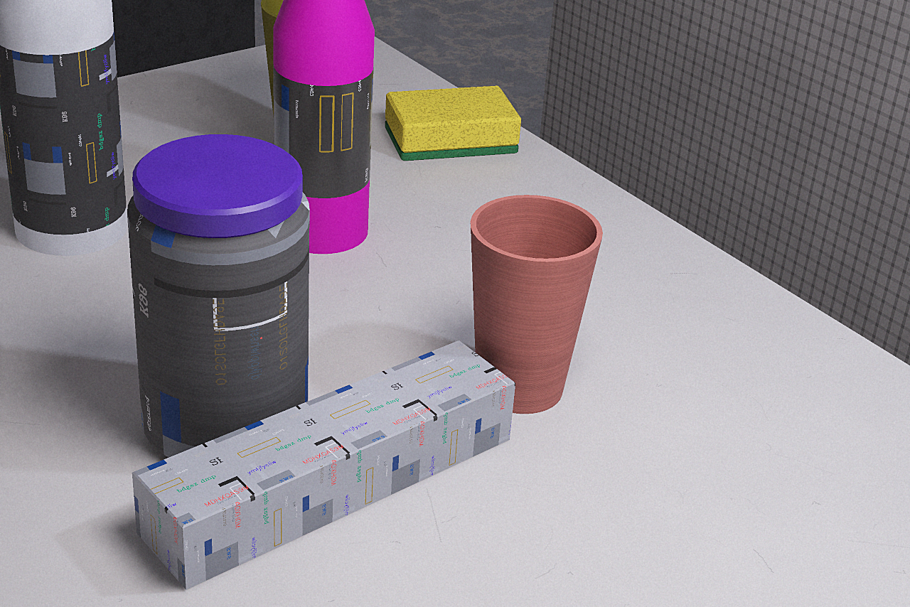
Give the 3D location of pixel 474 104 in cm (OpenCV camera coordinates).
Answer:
(1.4, -14.3, 104.4)

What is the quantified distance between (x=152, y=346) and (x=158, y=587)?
115 millimetres

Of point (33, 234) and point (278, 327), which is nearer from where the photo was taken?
point (278, 327)

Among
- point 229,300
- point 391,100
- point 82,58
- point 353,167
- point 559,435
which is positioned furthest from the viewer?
point 391,100

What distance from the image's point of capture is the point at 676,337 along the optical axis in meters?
0.858

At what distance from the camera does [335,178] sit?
885 mm

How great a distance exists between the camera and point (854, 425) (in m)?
0.796

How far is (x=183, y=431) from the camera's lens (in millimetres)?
714

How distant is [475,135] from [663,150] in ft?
1.088

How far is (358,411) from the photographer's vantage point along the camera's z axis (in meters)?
0.716

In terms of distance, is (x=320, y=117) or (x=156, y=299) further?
(x=320, y=117)

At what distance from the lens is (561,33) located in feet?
4.518

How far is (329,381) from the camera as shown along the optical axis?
2.627 feet

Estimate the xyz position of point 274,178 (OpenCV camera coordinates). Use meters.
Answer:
(-0.084, -0.058, 0.677)

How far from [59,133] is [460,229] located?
0.854 ft

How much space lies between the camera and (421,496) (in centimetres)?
72.4

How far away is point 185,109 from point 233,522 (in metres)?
0.489
